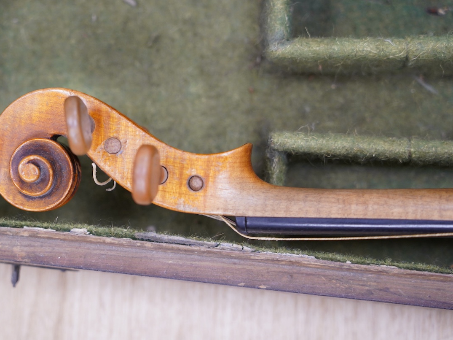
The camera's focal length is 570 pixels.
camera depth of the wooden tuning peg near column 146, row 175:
198 mm
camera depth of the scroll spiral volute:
234 mm
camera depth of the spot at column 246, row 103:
298 mm
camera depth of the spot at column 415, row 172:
286 mm
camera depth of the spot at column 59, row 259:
239 mm
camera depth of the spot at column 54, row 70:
305 mm
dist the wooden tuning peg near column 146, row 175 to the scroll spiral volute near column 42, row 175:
57 mm
